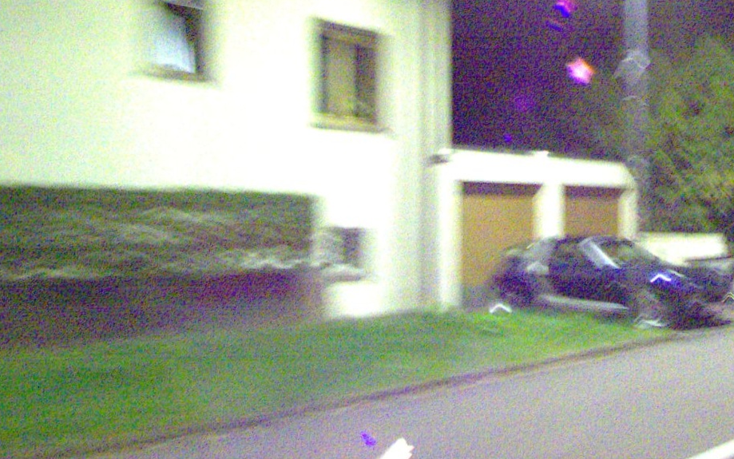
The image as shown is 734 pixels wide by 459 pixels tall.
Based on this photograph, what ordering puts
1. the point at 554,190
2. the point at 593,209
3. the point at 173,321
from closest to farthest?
the point at 173,321 → the point at 554,190 → the point at 593,209

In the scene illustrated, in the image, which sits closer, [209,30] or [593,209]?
[209,30]

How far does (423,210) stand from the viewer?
12.1 metres

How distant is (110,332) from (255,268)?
1570 mm

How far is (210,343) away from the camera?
7.67 metres

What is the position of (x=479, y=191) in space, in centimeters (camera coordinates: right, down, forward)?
(192, -62, 1327)

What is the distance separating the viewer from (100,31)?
916 cm

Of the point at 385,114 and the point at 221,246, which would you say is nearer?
the point at 221,246

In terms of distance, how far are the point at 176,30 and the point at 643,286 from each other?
21.5 feet

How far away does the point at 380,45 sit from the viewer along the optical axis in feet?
38.5

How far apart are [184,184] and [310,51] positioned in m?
2.92

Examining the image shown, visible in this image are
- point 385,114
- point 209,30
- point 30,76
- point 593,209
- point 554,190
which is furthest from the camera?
point 593,209

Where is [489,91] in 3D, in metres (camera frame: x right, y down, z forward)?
(3.15, -3.38, 19.88)

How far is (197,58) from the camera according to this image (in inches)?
397

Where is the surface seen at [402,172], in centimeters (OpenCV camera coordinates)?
(56, -81, 1187)

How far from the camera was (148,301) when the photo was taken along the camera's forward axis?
25.6 ft

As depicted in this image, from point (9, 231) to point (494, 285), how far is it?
668 cm

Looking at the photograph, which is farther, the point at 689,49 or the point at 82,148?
the point at 689,49

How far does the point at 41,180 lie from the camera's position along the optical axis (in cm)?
879

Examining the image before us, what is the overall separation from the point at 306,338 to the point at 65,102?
3809 millimetres

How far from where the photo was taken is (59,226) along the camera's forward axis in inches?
291

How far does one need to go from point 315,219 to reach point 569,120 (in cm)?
987

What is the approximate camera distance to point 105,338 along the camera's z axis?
298 inches
